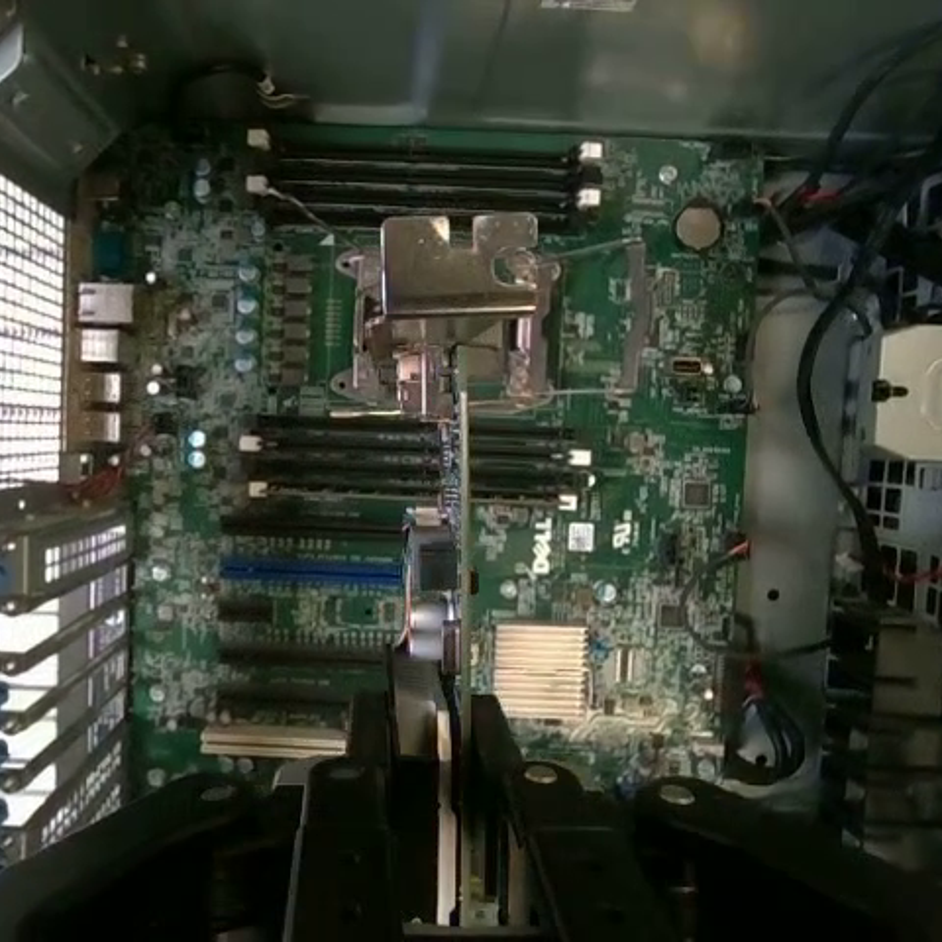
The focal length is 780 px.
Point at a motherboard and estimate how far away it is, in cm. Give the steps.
Position in the image: (287, 452)
Edge pixels: (122, 456), (742, 461)
Apparent span = sqrt((742 - 122)**2 + (461 - 456)**2) = 620 px
Real span ~ 28.6 cm
Depth = focal length * real span / apparent span = 780 * 28.6 / 620 = 36.0 cm
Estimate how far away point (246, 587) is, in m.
0.366
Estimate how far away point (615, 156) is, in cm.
35.0
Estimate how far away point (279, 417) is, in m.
0.355
